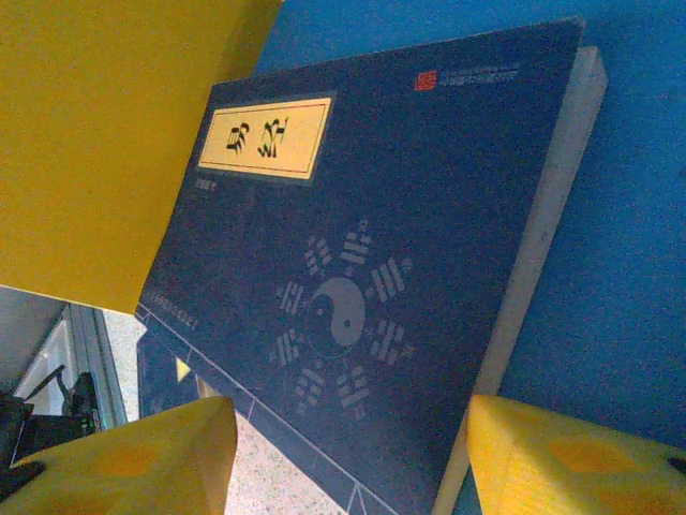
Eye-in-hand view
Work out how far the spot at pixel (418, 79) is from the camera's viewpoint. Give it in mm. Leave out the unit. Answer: 119
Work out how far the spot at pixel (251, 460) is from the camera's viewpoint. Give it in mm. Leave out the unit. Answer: 345
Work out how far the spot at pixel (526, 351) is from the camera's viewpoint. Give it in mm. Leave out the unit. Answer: 99
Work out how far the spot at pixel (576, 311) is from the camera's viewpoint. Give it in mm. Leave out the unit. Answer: 95
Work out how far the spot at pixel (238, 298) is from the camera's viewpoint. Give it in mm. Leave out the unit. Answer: 158
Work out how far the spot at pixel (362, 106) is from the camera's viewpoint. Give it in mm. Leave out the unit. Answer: 132
